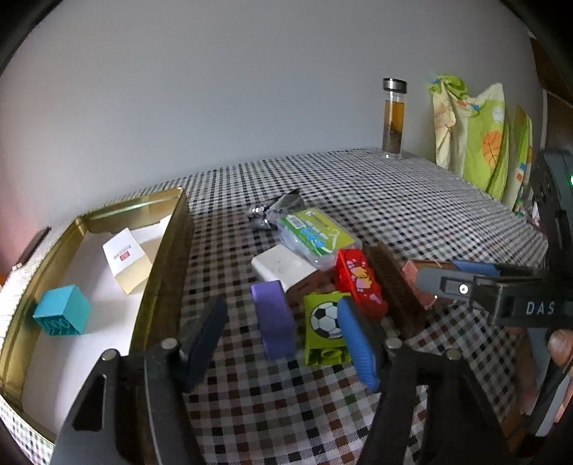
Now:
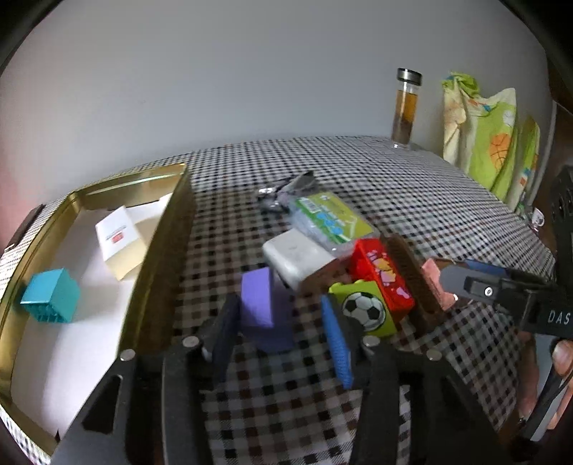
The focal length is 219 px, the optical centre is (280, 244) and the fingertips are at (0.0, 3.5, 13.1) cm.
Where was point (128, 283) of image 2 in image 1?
[135, 297]
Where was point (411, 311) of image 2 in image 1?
[389, 315]
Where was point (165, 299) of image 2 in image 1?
[169, 312]
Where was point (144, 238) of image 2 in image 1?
[148, 255]
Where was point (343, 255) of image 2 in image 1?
[326, 266]
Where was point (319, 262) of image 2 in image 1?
[302, 274]
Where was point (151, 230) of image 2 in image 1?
[154, 249]
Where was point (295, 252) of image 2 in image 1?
[279, 266]
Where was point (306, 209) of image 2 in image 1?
[291, 225]
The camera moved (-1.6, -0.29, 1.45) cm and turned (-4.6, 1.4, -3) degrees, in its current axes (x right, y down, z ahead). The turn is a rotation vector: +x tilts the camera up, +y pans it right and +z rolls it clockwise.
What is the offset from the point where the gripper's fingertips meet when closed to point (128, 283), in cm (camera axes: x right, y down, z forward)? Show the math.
Match in image 1: (135, 297)
Lens distortion: too large to triangulate
Depth by eye ≈ 15.0 cm
Right of the camera ≈ -12.8 cm
Down from the camera ≈ 3.3 cm
From the fingertips = (right, down, depth) − fingertips = (-12.8, 3.3, 15.0) − (0.0, 3.5, 13.1) = (-12.8, -0.2, 1.9) cm
Between the fingers? no
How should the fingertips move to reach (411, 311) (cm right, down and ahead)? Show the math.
Match in image 1: (389, 315)
Lens distortion: too large to triangulate
Depth by eye ≈ 13.3 cm
Right of the camera ≈ 9.5 cm
Down from the camera ≈ 4.9 cm
From the fingertips = (right, down, depth) − fingertips = (9.5, 4.9, 13.3) − (0.0, 3.5, 13.1) = (9.5, 1.4, 0.2) cm
Between the fingers? no
